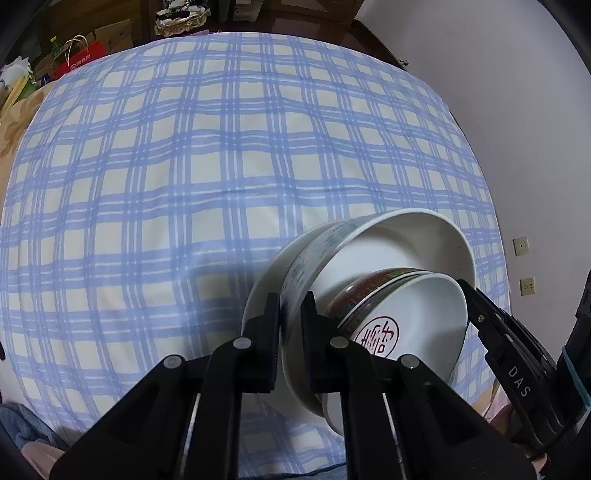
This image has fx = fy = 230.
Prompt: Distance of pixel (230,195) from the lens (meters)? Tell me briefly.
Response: Close to 0.197m.

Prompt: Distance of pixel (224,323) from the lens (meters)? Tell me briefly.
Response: Close to 0.174m.

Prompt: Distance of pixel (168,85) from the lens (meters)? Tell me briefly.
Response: Close to 0.204m.

